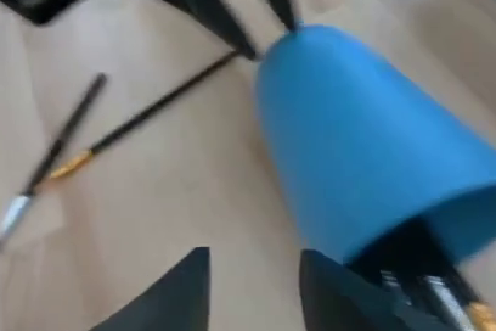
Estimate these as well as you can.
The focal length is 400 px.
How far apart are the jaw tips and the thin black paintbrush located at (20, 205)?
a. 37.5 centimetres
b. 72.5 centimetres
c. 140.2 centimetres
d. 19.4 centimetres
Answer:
d
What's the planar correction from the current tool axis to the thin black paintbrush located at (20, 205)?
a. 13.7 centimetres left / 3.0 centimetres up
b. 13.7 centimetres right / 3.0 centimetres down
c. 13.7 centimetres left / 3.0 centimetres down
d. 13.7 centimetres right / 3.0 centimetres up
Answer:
c
